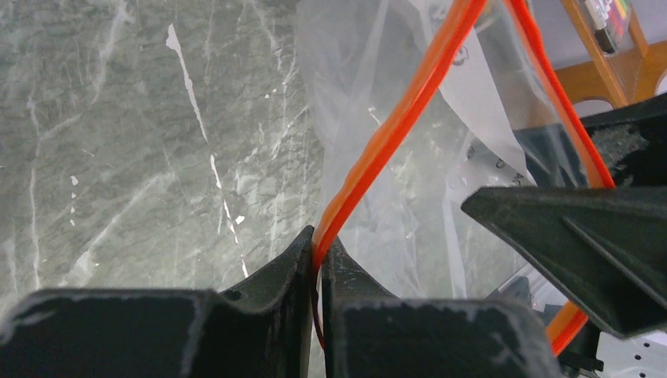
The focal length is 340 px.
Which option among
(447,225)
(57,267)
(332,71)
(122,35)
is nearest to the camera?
(57,267)

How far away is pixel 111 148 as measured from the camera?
0.847ft

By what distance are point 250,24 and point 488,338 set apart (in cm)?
35.0

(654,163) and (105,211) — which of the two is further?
(105,211)

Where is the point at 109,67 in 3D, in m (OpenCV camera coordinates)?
(-0.171, -0.095, 0.258)

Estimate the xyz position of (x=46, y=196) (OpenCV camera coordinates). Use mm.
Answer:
(-202, 4, 236)

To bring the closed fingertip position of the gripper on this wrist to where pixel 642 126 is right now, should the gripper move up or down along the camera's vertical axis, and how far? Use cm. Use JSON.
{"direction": "up", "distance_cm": 4.5}

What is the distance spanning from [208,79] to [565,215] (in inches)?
11.18

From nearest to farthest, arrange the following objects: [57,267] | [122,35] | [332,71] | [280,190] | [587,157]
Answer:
[587,157], [57,267], [122,35], [280,190], [332,71]

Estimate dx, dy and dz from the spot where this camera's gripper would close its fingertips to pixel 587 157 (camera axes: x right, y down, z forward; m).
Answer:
(0.120, -0.032, 0.000)

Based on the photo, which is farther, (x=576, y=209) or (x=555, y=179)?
(x=555, y=179)

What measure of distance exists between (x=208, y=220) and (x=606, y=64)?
0.502m

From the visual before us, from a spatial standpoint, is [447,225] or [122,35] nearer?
[122,35]

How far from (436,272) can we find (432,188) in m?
0.117

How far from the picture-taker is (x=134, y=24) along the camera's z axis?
0.877 ft

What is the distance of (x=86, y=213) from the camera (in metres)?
0.249

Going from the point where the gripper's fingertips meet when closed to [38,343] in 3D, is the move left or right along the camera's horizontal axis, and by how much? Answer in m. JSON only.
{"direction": "left", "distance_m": 0.022}

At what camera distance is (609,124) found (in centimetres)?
15.0

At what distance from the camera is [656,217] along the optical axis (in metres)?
0.111

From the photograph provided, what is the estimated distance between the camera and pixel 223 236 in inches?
12.09

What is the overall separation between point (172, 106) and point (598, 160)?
0.291m

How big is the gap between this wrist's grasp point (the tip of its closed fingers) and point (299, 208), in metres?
0.204

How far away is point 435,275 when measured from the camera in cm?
47.3

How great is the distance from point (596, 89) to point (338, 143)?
47.1 centimetres

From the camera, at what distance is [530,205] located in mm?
130

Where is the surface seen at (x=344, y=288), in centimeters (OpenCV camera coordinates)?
(0.3, 2.3, 8.0)

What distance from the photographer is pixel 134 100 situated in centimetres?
26.7
